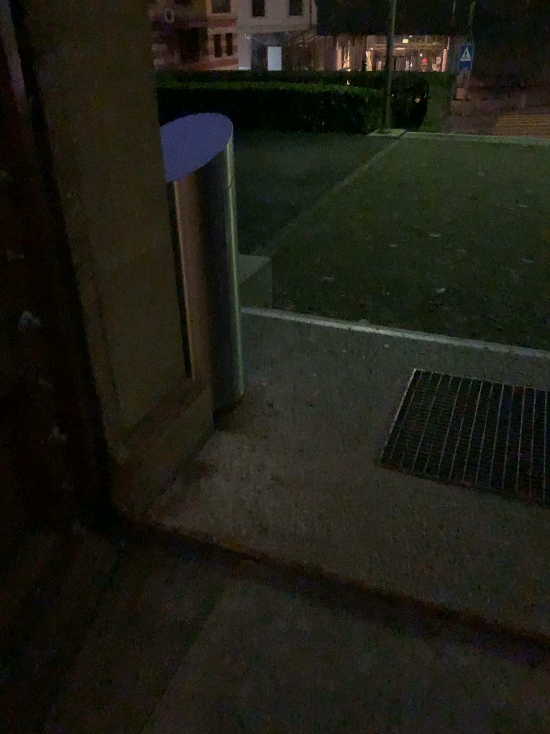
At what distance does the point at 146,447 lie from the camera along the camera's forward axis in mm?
1846

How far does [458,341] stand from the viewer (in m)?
2.85

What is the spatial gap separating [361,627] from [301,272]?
11.6ft

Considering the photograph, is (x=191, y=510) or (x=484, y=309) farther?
(x=484, y=309)

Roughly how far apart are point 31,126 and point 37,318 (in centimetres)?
40

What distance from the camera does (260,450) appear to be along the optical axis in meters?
2.16

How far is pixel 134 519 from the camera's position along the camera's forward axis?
1.83m

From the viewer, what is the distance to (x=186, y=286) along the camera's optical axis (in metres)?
1.98

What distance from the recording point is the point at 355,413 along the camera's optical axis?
238 cm

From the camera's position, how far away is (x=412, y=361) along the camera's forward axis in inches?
107

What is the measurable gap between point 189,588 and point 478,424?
1.22 meters

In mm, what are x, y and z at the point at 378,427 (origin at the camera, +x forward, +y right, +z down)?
(2289, 391, 255)

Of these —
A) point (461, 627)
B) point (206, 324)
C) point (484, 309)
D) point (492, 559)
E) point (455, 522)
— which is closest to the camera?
point (461, 627)

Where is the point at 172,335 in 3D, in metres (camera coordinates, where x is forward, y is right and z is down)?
(2.00, -0.33, -0.08)

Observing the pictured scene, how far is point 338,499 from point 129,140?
120 centimetres

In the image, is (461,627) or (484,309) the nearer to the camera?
(461,627)

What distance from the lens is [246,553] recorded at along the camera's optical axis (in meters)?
1.72

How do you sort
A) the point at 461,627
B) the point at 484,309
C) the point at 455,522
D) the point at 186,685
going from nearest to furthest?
the point at 186,685, the point at 461,627, the point at 455,522, the point at 484,309

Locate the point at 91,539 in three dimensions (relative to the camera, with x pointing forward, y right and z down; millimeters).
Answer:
(1619, -483, 477)

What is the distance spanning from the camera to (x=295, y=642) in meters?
1.49

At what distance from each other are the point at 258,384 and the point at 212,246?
0.73 meters

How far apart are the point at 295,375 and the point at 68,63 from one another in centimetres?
158

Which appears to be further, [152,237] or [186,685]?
[152,237]
